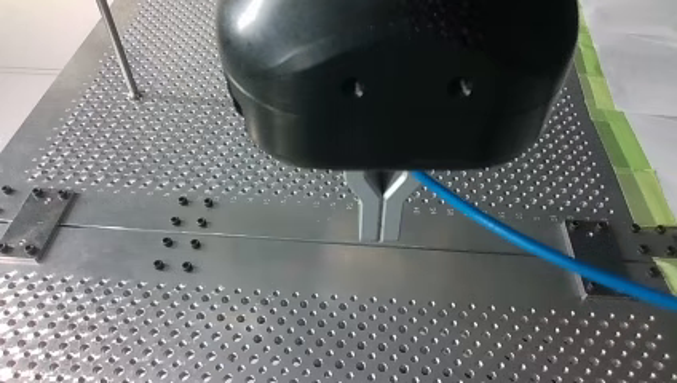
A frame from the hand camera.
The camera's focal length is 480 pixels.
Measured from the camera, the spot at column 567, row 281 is 51.6 centimetres away.
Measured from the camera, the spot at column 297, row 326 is 47.7 centimetres away.
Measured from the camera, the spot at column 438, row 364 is 45.4 centimetres away.
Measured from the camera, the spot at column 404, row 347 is 46.8 centimetres away.
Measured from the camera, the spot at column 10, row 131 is 160.3 centimetres away.
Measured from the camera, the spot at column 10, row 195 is 57.5 centimetres away.
